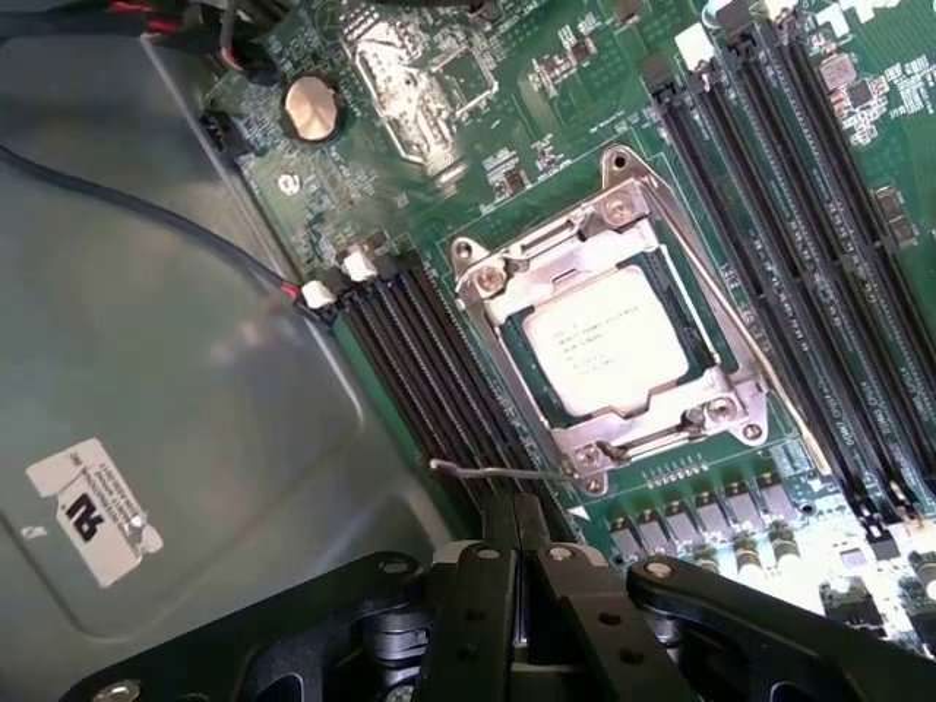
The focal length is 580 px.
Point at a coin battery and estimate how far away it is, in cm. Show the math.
Pixel: (309, 107)
Edges: (297, 79), (329, 136)
Apparent size = √((329 − 297)² + (136 − 79)²) = 65 px
Physical size ≈ 2.2 cm
Depth = focal length × physical size / apparent size = 580 × 2.2 / 65 = 19.6 cm
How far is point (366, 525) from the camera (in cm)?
20.2
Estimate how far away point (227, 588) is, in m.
0.147
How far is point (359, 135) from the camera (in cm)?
19.6
